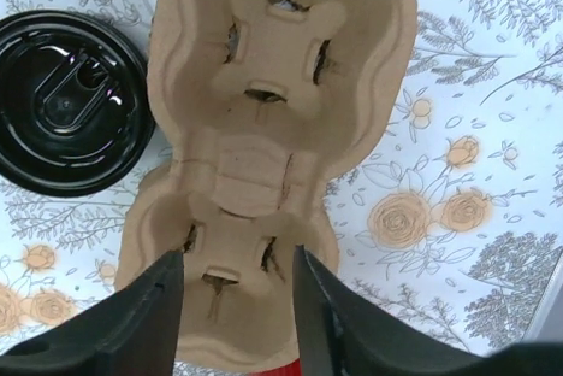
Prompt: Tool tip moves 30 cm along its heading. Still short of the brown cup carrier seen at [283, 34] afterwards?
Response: No.

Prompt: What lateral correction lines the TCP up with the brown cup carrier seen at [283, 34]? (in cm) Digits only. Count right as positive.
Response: 2.1

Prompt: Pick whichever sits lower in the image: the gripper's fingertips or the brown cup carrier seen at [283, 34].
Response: The gripper's fingertips.

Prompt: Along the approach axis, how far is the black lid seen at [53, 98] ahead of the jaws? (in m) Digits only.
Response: 0.109

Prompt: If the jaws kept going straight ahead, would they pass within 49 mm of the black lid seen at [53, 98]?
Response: No.

